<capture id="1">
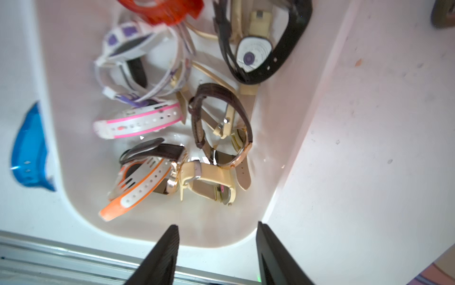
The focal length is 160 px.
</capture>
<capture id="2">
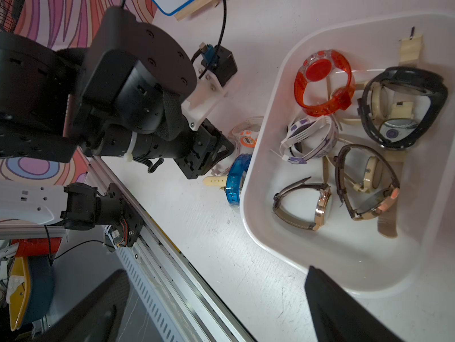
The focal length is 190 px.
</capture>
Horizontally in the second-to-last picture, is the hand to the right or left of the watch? right
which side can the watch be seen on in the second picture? right
